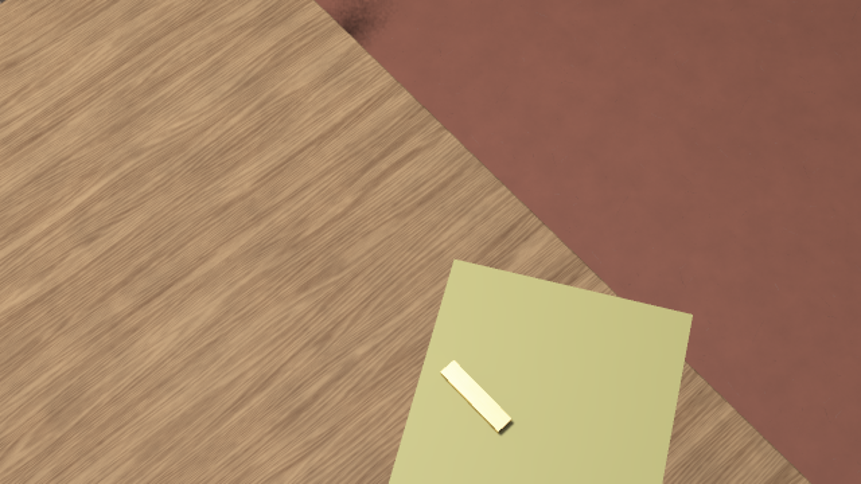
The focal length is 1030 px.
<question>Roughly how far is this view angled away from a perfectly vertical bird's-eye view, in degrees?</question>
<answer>26 deg</answer>
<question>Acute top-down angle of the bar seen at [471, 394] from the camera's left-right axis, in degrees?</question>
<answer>48 deg</answer>
